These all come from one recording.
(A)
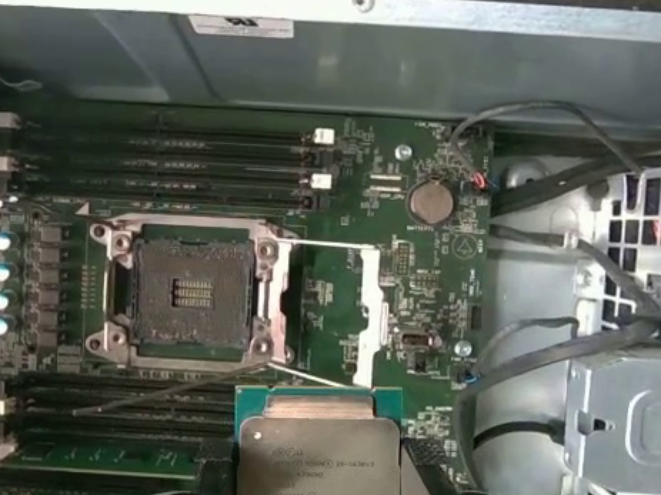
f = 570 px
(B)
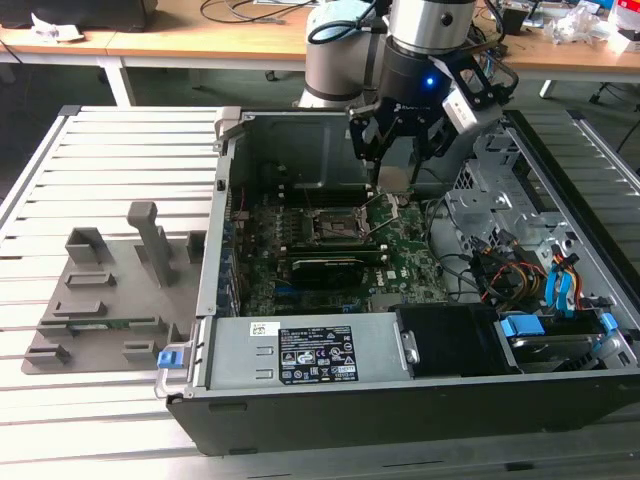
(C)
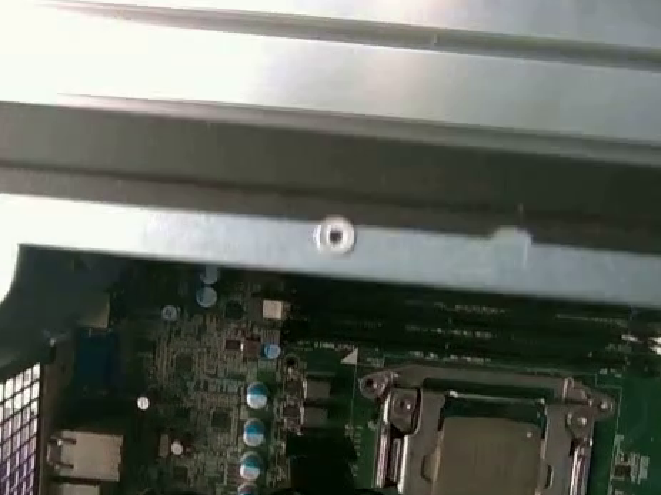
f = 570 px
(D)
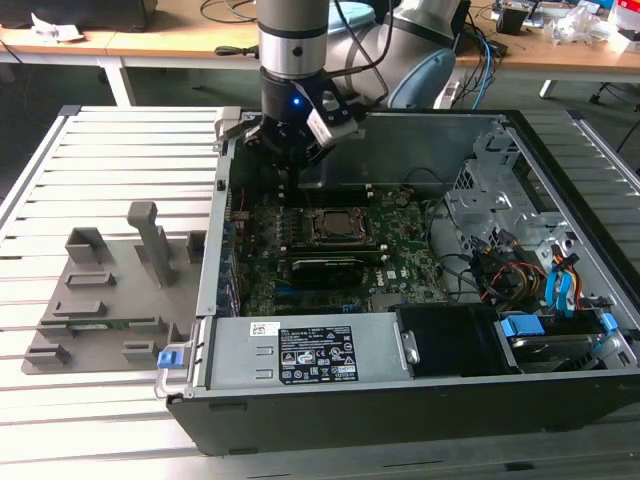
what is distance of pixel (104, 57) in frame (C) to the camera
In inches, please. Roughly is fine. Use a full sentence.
Pixel (104, 57) in frame (C) lies at roughly 9 inches from the camera.

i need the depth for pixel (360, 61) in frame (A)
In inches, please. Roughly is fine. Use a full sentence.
Pixel (360, 61) in frame (A) appears at a camera distance of 8 inches.

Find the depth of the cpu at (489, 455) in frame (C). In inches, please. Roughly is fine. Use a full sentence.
Measured from the camera, the cpu at (489, 455) in frame (C) is 9 inches away.

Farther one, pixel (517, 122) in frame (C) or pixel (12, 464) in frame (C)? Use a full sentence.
As for pixel (517, 122) in frame (C) and pixel (12, 464) in frame (C), the farther away is pixel (517, 122) in frame (C).

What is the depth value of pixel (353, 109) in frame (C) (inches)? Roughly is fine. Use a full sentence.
Pixel (353, 109) in frame (C) lies at roughly 10 inches from the camera.

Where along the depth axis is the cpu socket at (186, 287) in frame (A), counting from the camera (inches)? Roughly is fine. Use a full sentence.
The cpu socket at (186, 287) in frame (A) appears at a camera distance of 11 inches.

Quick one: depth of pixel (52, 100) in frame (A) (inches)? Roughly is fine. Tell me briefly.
The depth of pixel (52, 100) in frame (A) is 10 inches.

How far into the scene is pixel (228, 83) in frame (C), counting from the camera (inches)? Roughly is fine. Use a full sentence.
The z-distance from the camera to pixel (228, 83) in frame (C) is 9 inches.

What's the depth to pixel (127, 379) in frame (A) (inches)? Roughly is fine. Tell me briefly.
The depth at pixel (127, 379) in frame (A) is 11 inches.

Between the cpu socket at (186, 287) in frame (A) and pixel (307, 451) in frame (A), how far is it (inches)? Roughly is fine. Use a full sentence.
The segment joining pixel (307, 451) in frame (A) and the cpu socket at (186, 287) in frame (A) has a length of 6 inches.

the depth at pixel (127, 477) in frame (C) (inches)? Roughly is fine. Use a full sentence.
Along the camera's viewing axis, pixel (127, 477) in frame (C) is 9 inches out.

